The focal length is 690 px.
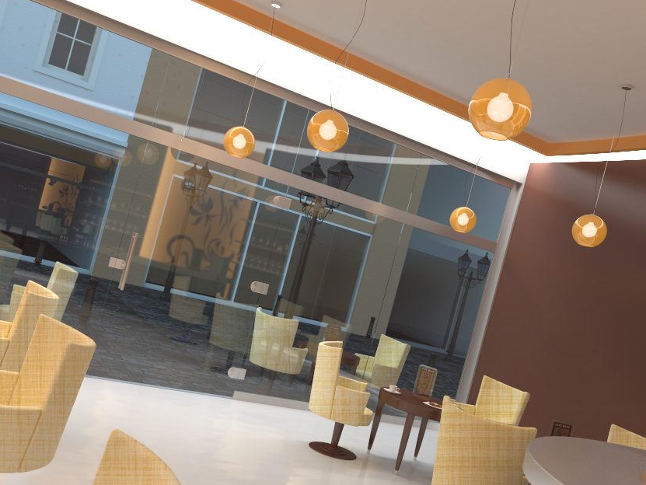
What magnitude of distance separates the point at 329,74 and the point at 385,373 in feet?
12.2

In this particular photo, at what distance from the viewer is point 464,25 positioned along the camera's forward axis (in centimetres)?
595

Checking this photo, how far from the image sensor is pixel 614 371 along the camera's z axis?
7.34 meters

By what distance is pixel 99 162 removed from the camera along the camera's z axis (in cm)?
688

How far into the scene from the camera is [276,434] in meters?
6.67

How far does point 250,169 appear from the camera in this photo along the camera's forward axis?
761cm

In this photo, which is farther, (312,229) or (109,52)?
(312,229)

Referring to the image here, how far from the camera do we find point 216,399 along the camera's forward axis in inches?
297

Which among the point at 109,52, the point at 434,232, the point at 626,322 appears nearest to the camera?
the point at 109,52

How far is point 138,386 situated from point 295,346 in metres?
1.85

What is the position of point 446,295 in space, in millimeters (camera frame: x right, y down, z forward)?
(1621, 700, 9017)

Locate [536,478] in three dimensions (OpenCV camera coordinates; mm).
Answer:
(895, 988, 2852)

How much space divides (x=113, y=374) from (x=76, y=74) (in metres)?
3.02

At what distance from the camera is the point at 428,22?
6.08m

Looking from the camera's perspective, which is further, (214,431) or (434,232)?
(434,232)

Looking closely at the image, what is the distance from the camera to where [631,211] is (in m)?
7.72

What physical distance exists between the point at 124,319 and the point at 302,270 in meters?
2.07

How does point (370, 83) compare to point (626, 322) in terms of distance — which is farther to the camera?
point (370, 83)

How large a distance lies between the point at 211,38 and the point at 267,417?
402 cm

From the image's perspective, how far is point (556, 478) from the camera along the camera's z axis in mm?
2690

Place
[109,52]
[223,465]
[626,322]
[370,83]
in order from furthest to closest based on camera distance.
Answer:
[370,83], [626,322], [109,52], [223,465]

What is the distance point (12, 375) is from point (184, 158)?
385cm

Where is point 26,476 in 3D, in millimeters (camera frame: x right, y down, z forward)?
(-1795, 1412, 4130)
